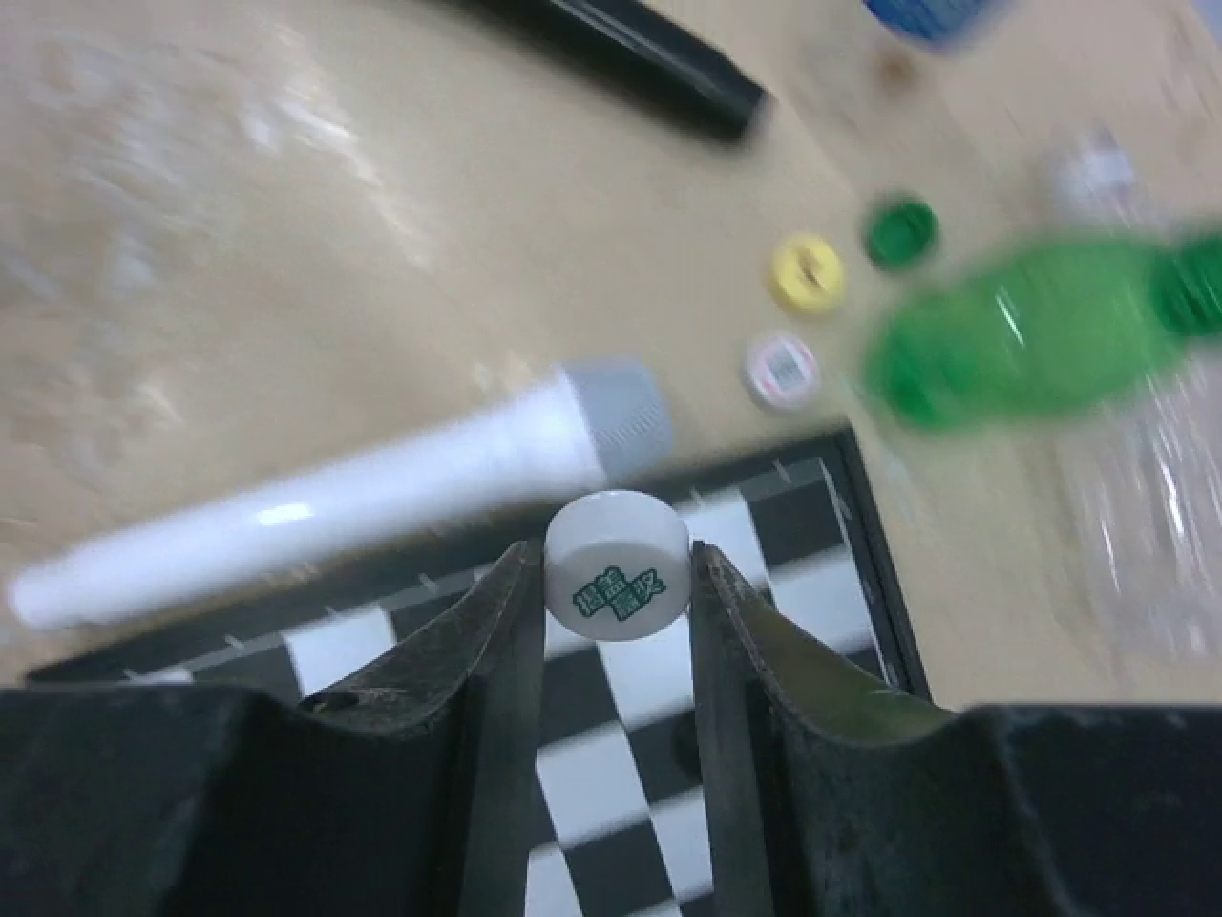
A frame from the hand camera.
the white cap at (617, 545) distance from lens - 5.1in
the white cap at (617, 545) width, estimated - 1.0in
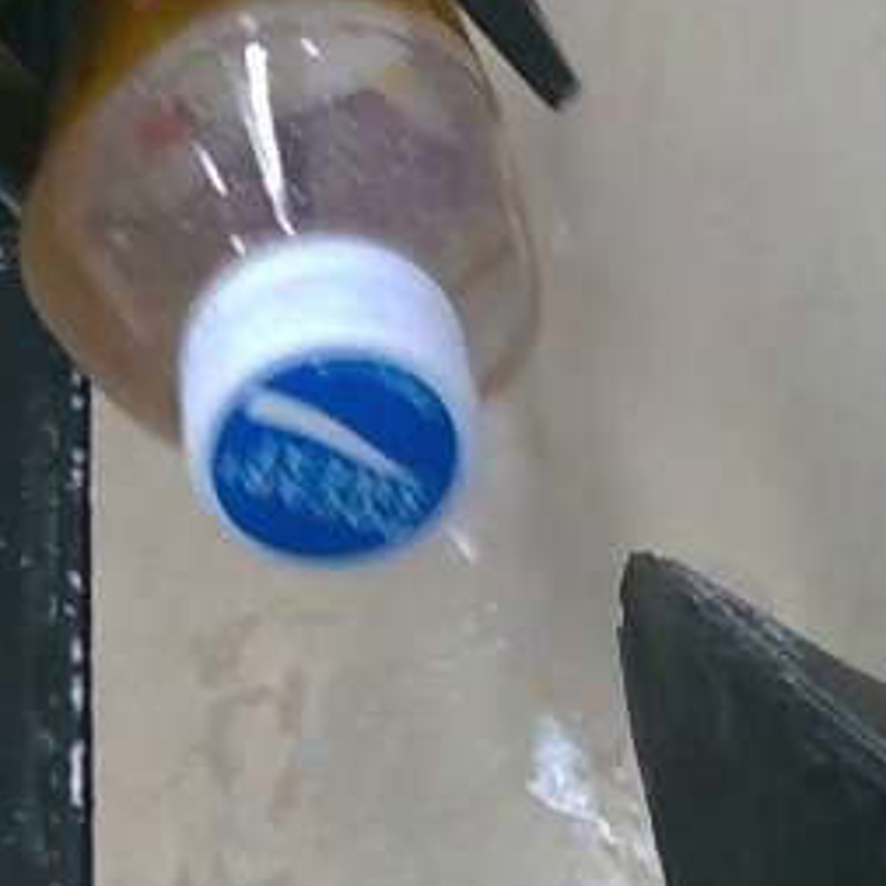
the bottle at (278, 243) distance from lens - 5.9in
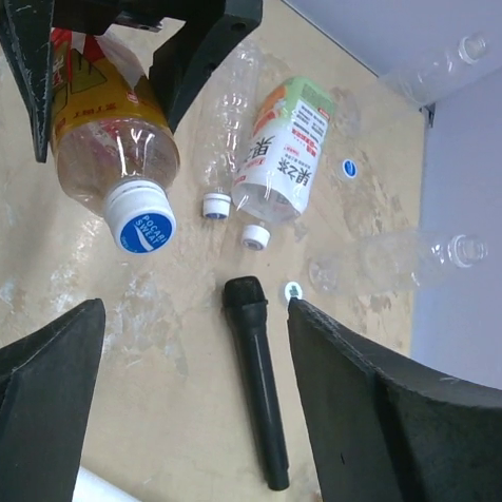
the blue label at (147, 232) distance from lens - 7.5in
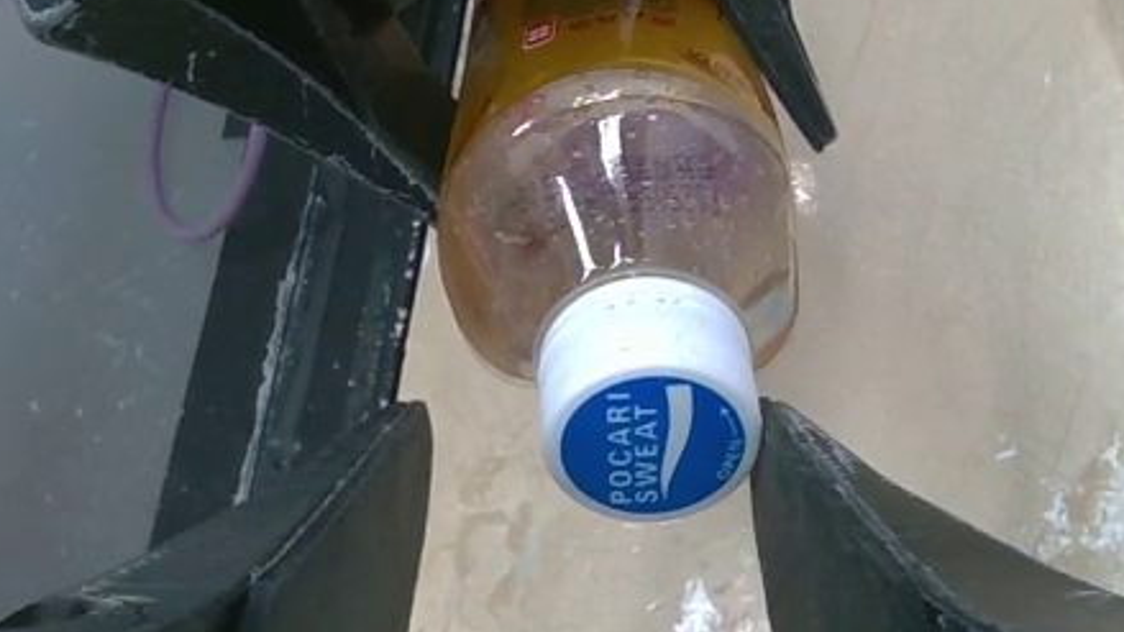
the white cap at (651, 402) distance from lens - 5.0in
